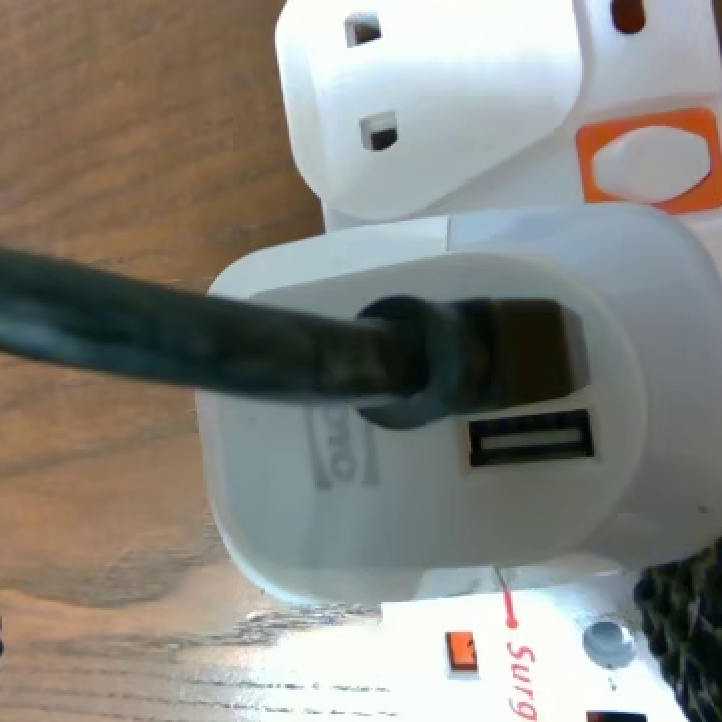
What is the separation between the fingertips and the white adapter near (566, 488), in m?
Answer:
About 0.044m
